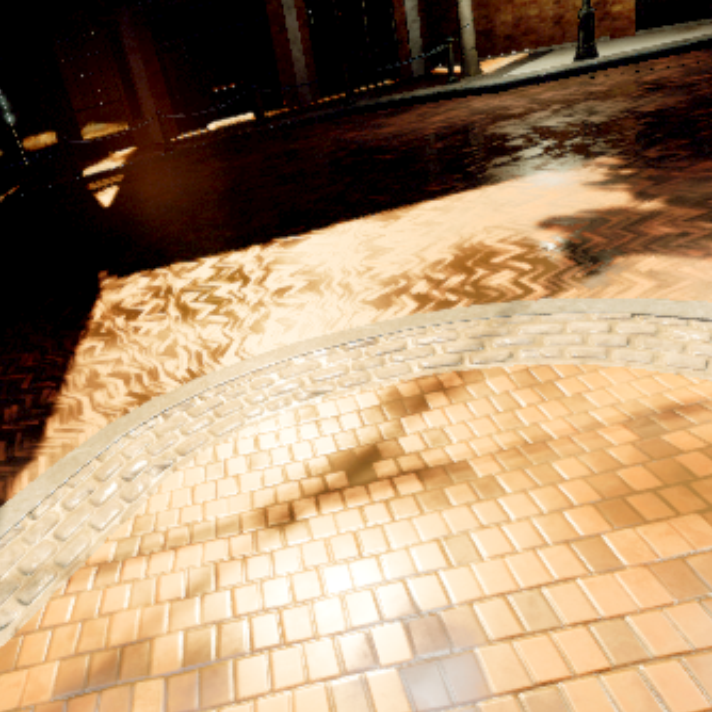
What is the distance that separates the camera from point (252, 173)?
474 inches

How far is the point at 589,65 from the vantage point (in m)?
14.0

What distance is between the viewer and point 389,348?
472 centimetres

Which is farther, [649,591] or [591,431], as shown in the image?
[591,431]

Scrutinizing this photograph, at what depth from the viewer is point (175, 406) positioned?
4465 mm

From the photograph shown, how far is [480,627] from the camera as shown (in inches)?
93.0

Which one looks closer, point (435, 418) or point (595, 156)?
point (435, 418)

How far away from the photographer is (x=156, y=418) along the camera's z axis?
4350 mm

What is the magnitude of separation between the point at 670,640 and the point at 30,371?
5.15 m

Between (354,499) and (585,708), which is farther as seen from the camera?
(354,499)

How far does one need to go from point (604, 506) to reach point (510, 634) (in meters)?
0.80

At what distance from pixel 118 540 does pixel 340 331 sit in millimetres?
2401

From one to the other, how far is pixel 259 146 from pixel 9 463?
11718mm

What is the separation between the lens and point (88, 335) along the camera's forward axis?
20.3 ft

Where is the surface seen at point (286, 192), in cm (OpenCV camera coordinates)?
(-106, -231, 1010)

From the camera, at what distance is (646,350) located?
13.5 feet

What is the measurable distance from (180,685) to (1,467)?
8.46ft

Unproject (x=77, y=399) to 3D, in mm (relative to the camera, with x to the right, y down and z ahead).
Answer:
(-2120, 339, 4944)

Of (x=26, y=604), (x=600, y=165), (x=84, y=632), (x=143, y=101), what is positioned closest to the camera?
(x=84, y=632)

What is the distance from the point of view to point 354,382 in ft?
14.3

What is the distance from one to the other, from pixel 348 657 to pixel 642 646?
0.95 meters

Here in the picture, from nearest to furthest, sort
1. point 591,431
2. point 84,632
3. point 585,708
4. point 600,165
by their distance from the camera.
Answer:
point 585,708 < point 84,632 < point 591,431 < point 600,165

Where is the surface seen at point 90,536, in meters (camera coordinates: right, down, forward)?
(-1.34, 0.91, 3.23)
